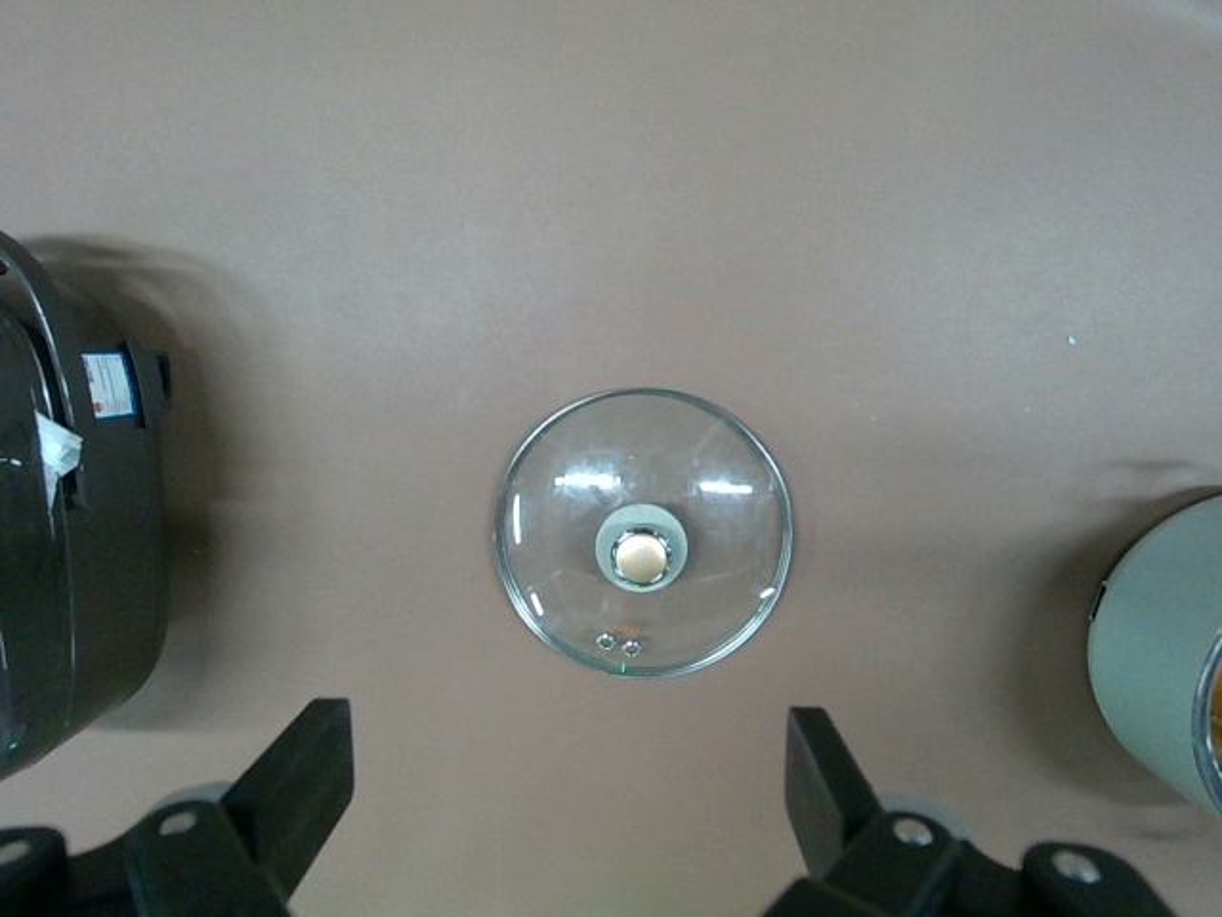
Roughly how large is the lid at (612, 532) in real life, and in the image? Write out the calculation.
Real size ≈ 24.0 cm
Endpoints: (495, 532), (791, 532)
Size in pixels = 791 - 495 = 296 px
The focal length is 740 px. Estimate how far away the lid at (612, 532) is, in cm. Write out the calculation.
Depth = focal length · real size / size in pixels = 740 · 24.0 / 296 = 60.0 cm
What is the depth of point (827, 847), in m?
0.122
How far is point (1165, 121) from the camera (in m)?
0.545
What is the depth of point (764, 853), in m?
0.641
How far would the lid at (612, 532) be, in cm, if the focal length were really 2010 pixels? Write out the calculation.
Depth = focal length · real size / size in pixels = 2010 · 24.0 / 296 = 163.0 cm
